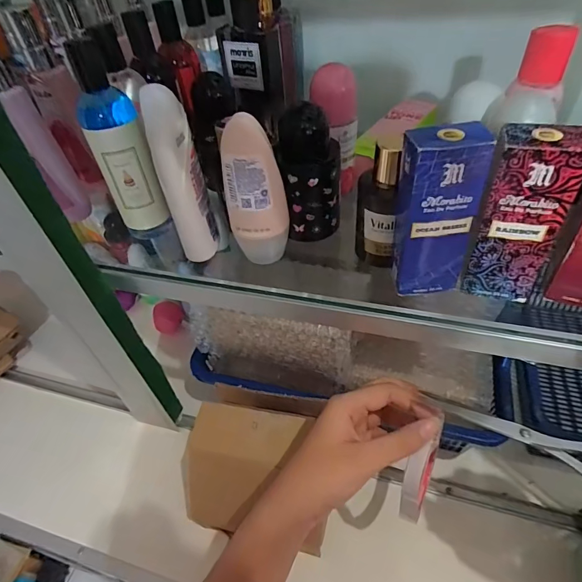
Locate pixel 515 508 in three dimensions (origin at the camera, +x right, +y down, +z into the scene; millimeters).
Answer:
(227, 220, 395)

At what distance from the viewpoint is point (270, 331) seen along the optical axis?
376mm

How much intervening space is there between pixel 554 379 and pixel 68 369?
0.660m

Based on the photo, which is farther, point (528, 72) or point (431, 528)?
point (431, 528)

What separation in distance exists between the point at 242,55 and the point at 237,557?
432 mm

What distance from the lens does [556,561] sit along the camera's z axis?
36.1 cm

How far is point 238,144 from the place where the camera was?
24.4 centimetres

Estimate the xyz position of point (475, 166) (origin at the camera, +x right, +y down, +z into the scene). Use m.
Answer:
(0.099, -0.066, 0.209)

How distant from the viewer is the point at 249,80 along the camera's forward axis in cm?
38.8

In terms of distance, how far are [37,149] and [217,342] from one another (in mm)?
237

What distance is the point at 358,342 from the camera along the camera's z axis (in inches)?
17.23

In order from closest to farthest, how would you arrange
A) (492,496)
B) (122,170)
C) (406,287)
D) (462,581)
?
(406,287) < (122,170) < (462,581) < (492,496)

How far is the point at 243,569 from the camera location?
0.276 m

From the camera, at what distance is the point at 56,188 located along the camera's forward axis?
1.143ft

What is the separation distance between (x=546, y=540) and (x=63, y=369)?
661 millimetres

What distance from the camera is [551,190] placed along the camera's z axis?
0.205 meters

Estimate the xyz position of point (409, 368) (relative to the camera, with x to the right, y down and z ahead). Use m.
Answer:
(0.127, 0.082, 0.417)

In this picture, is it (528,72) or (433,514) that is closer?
(528,72)

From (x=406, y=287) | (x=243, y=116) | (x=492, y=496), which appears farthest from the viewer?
(x=492, y=496)

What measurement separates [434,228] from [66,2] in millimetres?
383

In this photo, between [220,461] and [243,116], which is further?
[220,461]

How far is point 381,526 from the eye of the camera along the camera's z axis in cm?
39.6

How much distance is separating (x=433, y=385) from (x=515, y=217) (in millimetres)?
227
